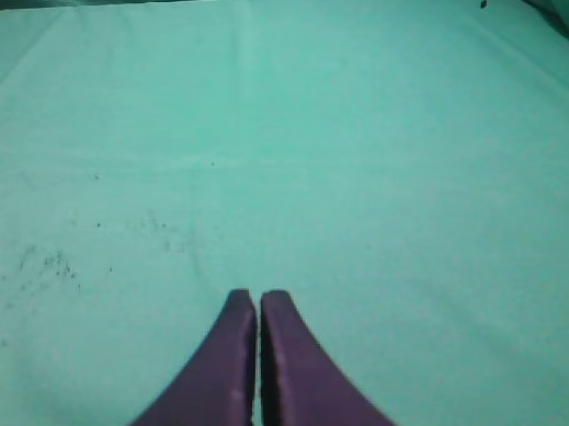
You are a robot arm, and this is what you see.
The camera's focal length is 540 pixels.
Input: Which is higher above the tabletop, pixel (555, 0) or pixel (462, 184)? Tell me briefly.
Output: Of pixel (555, 0) and pixel (462, 184), pixel (555, 0) is higher.
